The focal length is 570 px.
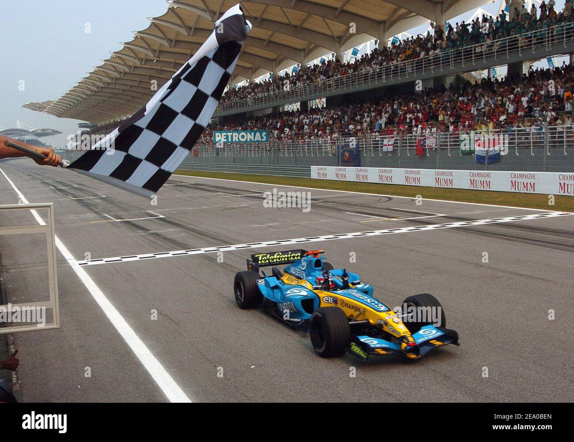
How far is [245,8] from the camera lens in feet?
119

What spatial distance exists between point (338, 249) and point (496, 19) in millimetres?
21078

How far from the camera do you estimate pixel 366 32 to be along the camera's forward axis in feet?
121

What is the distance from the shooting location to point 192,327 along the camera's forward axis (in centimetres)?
639

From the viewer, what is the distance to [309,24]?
4044cm

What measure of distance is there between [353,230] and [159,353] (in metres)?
8.18

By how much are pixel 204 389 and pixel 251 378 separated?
1.37ft

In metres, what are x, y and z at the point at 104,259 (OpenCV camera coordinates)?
(-3.42, 0.72, 10.78)

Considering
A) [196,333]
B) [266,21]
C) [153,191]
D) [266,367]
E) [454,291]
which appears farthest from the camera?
[266,21]

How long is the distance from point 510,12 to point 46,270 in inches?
979

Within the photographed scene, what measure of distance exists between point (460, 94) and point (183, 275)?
22.0 m

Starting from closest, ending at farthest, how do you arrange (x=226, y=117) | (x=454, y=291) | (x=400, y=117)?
(x=454, y=291) < (x=400, y=117) < (x=226, y=117)

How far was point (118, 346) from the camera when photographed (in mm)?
5832

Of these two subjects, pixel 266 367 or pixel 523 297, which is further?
pixel 523 297

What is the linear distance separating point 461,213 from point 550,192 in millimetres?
4661

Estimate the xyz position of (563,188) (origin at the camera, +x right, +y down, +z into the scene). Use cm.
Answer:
(852, -101, 1772)

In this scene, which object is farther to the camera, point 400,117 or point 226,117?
point 226,117

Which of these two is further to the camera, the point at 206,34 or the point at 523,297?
the point at 206,34

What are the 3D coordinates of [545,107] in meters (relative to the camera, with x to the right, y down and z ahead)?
(9.66, -4.25, 21.47)

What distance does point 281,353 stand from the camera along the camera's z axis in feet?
17.9

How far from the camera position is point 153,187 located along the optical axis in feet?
12.0

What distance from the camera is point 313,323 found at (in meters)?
5.43

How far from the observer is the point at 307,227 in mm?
13898
